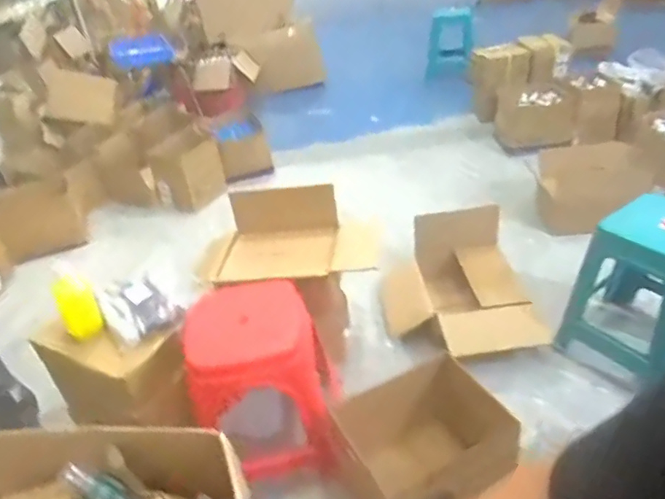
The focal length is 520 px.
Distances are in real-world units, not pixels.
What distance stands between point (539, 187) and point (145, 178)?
166.3cm

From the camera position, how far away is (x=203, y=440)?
3.152 feet

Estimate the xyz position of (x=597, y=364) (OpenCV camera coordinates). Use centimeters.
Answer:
(75.1, 32.5, 146.6)

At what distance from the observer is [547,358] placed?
4.895 feet

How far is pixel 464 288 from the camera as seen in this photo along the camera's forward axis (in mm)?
1735

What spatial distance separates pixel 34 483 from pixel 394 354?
3.181ft

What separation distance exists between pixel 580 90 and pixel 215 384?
219.6cm

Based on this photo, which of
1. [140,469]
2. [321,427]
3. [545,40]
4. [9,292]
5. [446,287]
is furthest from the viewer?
[545,40]

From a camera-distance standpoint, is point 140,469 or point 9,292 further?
point 9,292

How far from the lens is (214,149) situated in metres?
2.43

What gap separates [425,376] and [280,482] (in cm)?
41.8

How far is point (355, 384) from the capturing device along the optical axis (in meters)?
1.75

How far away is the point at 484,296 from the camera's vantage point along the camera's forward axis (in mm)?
1721

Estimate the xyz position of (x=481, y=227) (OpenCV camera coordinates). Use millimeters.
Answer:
(496, -72, 1727)

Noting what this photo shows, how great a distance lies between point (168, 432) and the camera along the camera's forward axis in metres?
0.97

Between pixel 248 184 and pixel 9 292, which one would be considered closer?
pixel 9 292

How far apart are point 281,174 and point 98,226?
33.37 inches

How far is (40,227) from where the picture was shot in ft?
6.93

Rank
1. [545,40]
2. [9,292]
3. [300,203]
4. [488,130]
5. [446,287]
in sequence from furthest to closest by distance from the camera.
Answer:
[488,130], [545,40], [9,292], [446,287], [300,203]

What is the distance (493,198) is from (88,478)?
1.78m

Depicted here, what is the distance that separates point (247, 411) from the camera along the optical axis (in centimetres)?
150.4

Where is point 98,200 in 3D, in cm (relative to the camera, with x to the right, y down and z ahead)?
(-110.7, -22.9, 248.8)

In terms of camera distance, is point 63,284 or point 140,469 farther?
point 63,284
